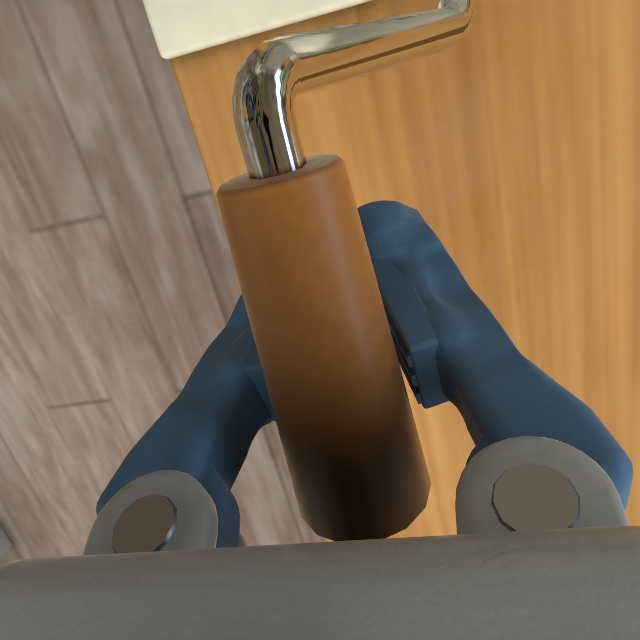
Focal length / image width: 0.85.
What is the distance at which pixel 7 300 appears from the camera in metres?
1.289

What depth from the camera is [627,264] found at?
0.284 meters

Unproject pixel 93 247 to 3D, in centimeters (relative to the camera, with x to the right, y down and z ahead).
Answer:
(-49.3, -15.8, 119.1)

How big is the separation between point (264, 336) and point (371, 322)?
0.050 ft

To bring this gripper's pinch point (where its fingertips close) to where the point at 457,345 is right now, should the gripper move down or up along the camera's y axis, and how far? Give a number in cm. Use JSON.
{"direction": "down", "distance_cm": 2.0}

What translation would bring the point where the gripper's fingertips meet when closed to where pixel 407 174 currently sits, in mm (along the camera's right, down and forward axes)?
(38, -58, 158)

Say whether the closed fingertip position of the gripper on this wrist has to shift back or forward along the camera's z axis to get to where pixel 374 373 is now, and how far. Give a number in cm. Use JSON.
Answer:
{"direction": "back", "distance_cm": 4.3}

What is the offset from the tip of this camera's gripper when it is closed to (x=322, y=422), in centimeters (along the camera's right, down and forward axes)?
(-0.7, 3.1, -4.3)

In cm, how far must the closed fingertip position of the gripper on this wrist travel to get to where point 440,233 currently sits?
18.1

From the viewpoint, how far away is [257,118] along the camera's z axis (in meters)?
0.068

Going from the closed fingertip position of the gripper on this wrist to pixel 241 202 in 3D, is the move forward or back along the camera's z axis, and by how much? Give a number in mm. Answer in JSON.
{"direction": "back", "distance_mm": 53}

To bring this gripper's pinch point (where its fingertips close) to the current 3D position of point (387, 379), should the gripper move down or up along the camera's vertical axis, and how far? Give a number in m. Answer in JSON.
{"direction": "down", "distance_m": 0.025}

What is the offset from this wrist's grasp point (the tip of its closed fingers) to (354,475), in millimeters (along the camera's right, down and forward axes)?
(-2, 39, -40)

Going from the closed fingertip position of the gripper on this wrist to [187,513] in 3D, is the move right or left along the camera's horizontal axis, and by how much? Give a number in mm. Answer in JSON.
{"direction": "left", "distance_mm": 25}

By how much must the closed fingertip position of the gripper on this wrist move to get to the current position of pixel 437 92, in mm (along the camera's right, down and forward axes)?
(49, -92, 139)

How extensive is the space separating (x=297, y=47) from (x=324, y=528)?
0.072 meters

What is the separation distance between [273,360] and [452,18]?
81 millimetres

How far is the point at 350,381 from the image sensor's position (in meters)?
0.077

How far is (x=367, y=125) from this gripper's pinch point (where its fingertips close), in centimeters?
17.2

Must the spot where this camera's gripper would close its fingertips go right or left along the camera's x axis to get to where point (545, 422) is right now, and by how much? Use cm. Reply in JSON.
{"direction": "right", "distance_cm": 2.2}
